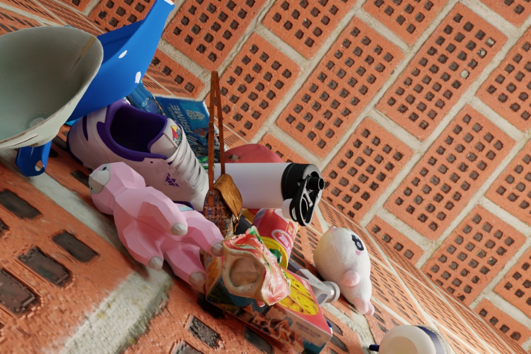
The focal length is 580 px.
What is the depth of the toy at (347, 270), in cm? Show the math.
Endpoints: (313, 251), (374, 310)
Actual size: about 15.8 cm
Size in the image = sqrt((374 - 313)^2 + (310 - 251)^2) = 85 px
Distance from the camera = focal length * actual size / size in the image = 580 * 15.8 / 85 = 107.8 cm
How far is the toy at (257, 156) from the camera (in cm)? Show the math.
Endpoints: (242, 145), (241, 230)
Actual size: about 14.8 cm
Size in the image = sqrt((242 - 241)^2 + (230 - 145)^2) = 85 px
Distance from the camera = focal length * actual size / size in the image = 580 * 14.8 / 85 = 101.0 cm
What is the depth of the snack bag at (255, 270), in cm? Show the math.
Endpoints: (230, 238), (272, 304)
Actual size: about 8.4 cm
Size in the image = sqrt((272 - 230)^2 + (304 - 238)^2) = 78 px
Distance from the camera = focal length * actual size / size in the image = 580 * 8.4 / 78 = 62.5 cm
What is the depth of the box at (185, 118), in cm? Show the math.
Endpoints: (126, 97), (206, 166)
Actual size: about 18.3 cm
Size in the image = sqrt((206 - 126)^2 + (166 - 97)^2) = 106 px
Distance from the camera = focal length * actual size / size in the image = 580 * 18.3 / 106 = 100.1 cm
